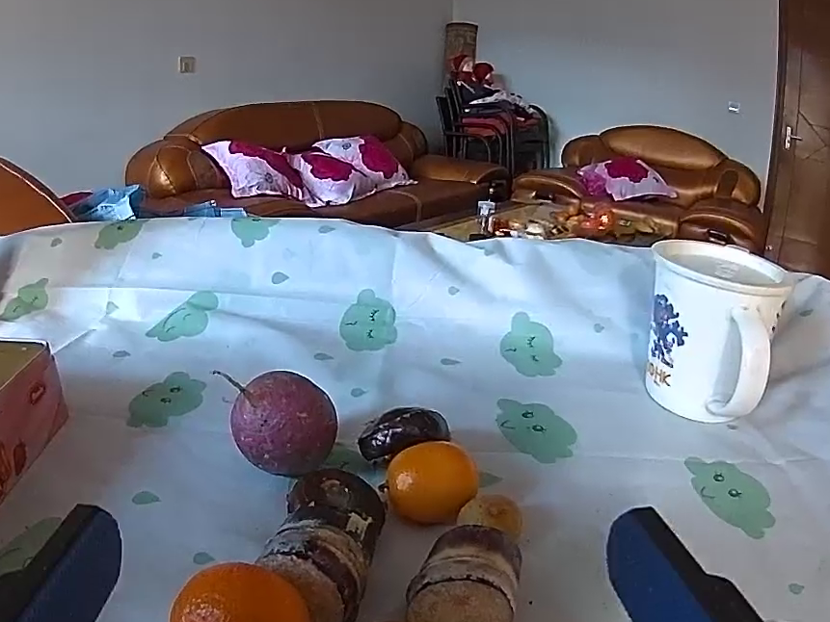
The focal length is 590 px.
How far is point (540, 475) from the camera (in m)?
0.281
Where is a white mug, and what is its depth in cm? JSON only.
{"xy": [721, 300], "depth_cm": 29.2}
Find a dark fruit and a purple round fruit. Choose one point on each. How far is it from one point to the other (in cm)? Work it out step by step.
Dark fruit: pixel (400, 427), depth: about 27.1 cm
Purple round fruit: pixel (282, 414), depth: about 26.5 cm
Offset in the image plane: about 5.4 cm
Depth offset = 27.1 - 26.5 = 0.6 cm
Total distance = sqrt(offset in the image plane^2 + depth offset^2) = sqrt(5.4^2 + 0.6^2) = 5.4 cm
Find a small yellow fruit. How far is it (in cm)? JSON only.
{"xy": [491, 509], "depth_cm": 23.0}
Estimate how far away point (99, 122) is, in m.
2.496
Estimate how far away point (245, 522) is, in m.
0.252
